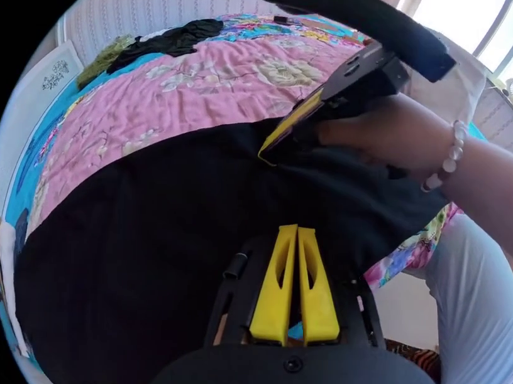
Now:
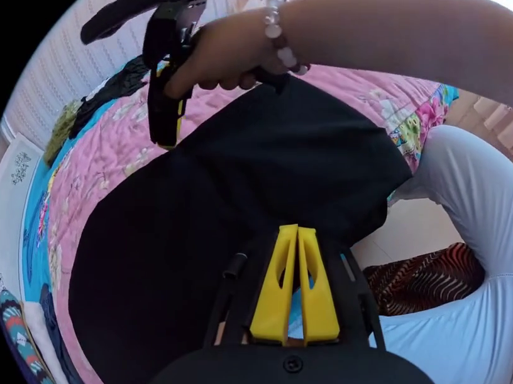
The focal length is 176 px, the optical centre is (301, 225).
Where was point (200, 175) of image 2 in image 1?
[190, 201]
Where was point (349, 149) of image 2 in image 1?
[367, 236]
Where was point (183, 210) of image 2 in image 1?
[158, 237]
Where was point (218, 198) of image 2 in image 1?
[199, 241]
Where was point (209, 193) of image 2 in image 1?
[191, 229]
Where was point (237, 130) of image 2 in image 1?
[251, 160]
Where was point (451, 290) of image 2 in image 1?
out of view
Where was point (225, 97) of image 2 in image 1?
[258, 104]
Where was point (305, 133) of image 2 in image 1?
[327, 197]
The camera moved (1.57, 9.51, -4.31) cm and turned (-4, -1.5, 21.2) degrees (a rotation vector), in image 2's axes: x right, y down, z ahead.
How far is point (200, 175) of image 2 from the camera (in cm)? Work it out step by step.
Match in image 1: (190, 201)
Lens distortion: too large to triangulate
Depth: about 26.7 cm
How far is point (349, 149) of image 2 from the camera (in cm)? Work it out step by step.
Match in image 1: (367, 236)
Lens distortion: too large to triangulate
Depth: about 28.7 cm
